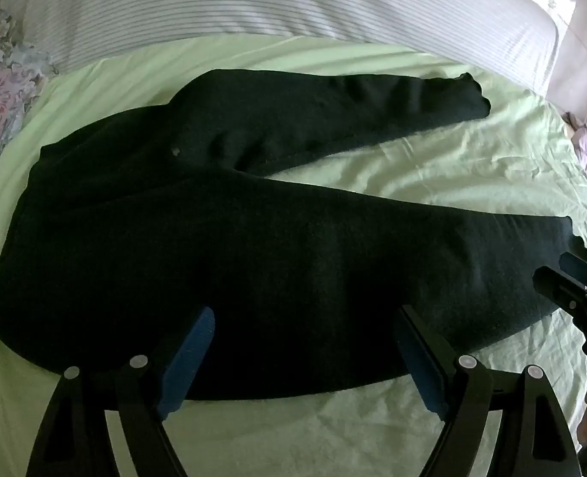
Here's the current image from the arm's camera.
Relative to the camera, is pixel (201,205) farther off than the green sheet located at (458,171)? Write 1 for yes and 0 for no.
0
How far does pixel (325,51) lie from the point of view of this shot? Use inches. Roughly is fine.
13in
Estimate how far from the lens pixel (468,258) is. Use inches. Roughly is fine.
7in
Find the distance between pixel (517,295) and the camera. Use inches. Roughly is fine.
7in
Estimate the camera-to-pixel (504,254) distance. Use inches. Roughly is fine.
8in
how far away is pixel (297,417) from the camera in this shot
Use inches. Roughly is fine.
6in
